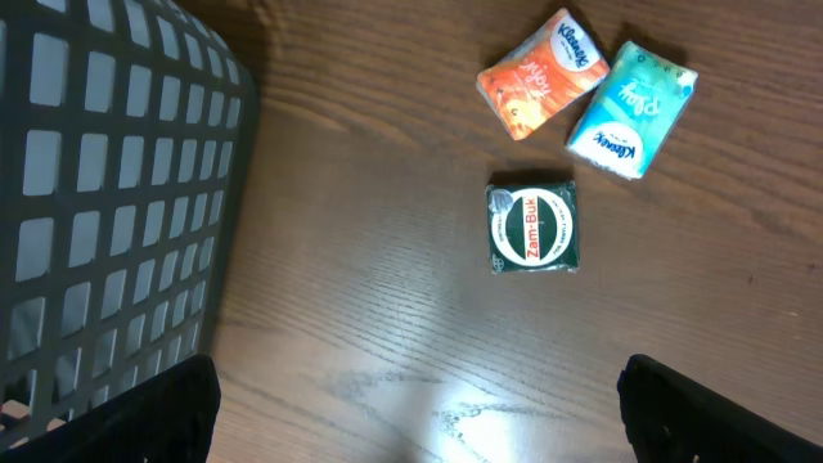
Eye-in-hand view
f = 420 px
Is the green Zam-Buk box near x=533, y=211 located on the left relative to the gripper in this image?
No
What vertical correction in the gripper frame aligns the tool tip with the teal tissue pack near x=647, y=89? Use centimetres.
3.8 up
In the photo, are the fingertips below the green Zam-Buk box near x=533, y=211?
Yes
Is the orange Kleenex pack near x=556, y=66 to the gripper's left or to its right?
right
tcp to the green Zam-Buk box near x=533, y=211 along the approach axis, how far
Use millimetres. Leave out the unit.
199
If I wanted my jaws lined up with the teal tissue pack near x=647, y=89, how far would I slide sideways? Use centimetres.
14.8 to the right
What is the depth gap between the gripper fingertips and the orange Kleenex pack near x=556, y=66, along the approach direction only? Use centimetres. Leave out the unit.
21.7
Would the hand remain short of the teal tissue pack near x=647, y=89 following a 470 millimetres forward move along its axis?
No
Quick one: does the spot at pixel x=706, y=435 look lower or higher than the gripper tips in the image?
Lower
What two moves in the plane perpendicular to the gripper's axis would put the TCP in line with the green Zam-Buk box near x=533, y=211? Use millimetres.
83 to the right, 44 down
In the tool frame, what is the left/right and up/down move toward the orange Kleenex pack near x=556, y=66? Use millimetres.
91 to the right, 50 up
